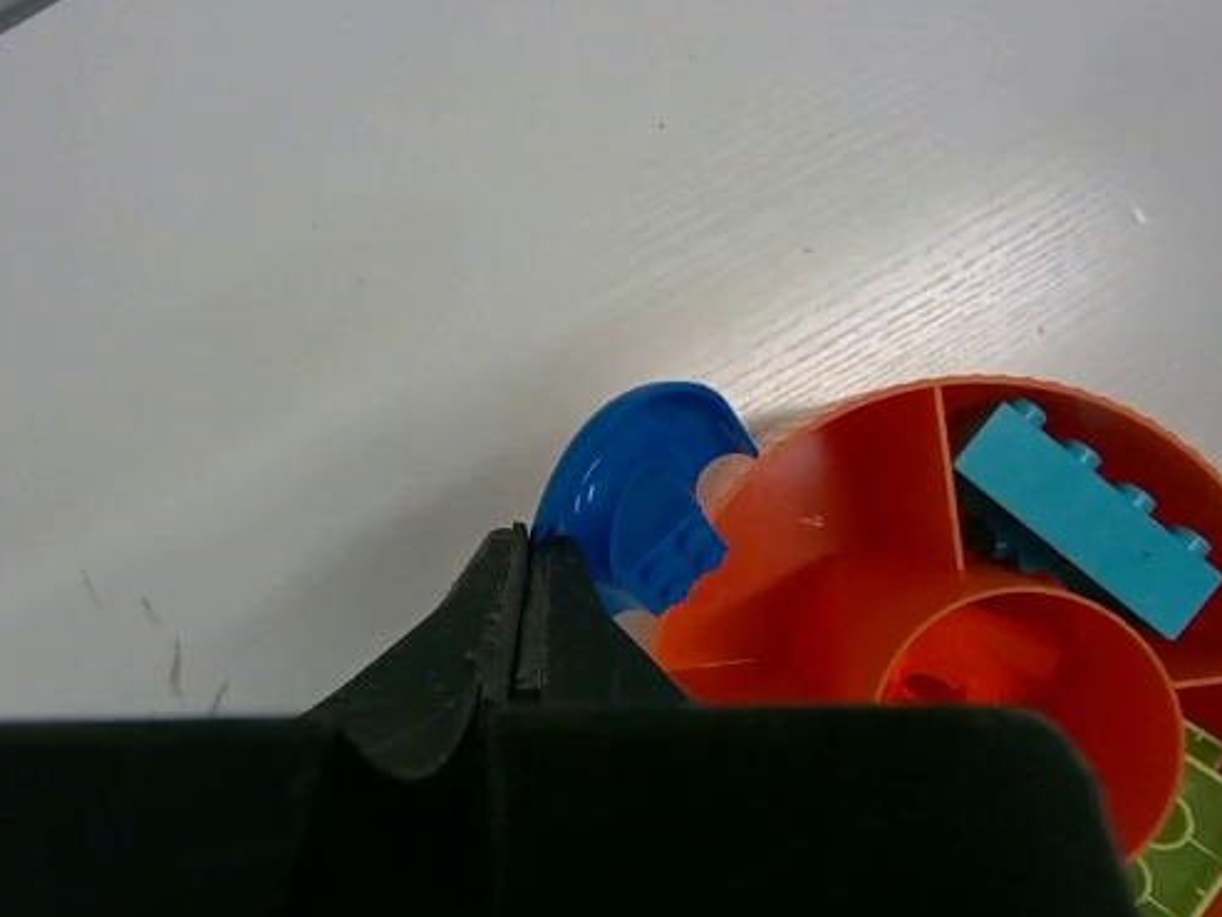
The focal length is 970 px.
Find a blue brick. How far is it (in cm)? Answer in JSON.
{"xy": [1069, 524], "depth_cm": 21.8}
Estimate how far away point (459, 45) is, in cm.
31.4
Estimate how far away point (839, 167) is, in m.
0.309
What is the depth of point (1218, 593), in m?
0.223
